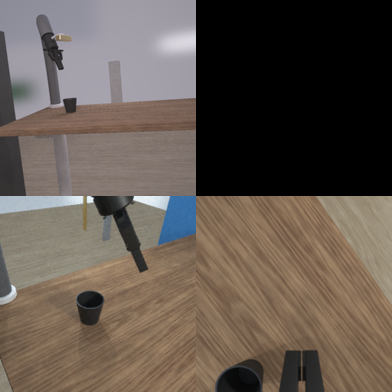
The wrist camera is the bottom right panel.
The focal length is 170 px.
- the cup @ (240,385) along-axis offset from the jaw tips (centimetres): 12.6
- L/R of the cup @ (240,385) w.r.t. gripper: left
